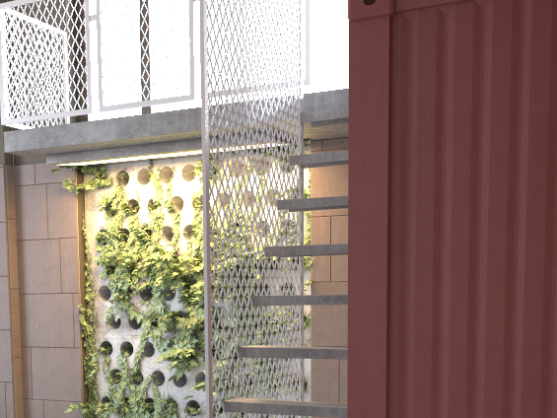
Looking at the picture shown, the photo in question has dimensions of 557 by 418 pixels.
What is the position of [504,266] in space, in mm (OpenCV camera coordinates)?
(832, 217, 3276)

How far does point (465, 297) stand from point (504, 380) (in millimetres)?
343

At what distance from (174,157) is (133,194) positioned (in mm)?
541

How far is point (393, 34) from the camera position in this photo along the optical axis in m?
3.53

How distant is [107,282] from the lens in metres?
7.86

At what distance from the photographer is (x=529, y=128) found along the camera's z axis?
329 cm

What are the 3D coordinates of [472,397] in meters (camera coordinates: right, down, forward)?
(0.74, 0.71, 3.28)

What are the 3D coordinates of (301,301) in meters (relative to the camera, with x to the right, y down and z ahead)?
(0.13, 0.52, 4.99)

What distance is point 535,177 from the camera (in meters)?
3.26

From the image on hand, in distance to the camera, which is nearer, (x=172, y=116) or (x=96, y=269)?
(x=172, y=116)

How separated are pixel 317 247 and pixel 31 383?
13.3ft

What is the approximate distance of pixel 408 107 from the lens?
349 centimetres

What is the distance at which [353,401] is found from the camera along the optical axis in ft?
11.3

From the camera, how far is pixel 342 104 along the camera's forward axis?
599 centimetres

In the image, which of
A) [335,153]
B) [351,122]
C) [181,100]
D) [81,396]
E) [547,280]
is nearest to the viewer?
[547,280]

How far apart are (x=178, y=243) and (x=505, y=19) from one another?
4.63 meters

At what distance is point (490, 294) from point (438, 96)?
0.77m

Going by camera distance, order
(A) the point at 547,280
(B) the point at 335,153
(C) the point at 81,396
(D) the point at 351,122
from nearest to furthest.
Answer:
(A) the point at 547,280 → (D) the point at 351,122 → (B) the point at 335,153 → (C) the point at 81,396

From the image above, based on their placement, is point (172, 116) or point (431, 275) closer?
point (431, 275)

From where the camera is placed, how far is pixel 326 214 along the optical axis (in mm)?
6842

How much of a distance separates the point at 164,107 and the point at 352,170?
177 inches

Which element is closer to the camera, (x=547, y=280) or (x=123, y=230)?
(x=547, y=280)

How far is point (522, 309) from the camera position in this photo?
3.24m
